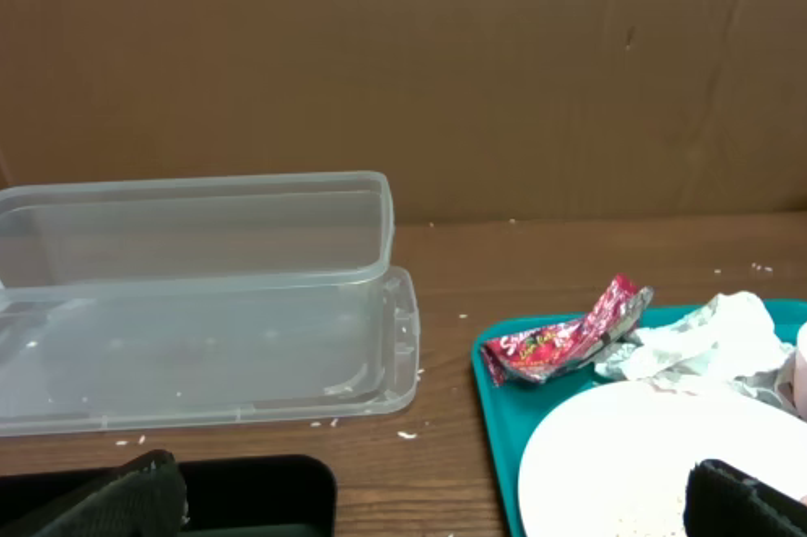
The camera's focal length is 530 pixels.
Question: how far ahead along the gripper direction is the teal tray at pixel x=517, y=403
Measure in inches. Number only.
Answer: 8.3

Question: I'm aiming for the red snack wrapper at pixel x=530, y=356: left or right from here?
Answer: right

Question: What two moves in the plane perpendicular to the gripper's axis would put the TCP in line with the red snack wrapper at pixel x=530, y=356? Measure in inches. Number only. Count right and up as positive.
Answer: (2.6, -5.0)

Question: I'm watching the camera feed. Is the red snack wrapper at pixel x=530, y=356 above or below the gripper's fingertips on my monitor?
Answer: above

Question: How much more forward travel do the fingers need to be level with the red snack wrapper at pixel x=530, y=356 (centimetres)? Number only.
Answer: 23.8

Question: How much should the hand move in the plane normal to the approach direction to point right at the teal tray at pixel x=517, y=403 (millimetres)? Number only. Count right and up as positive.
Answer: (53, -146)

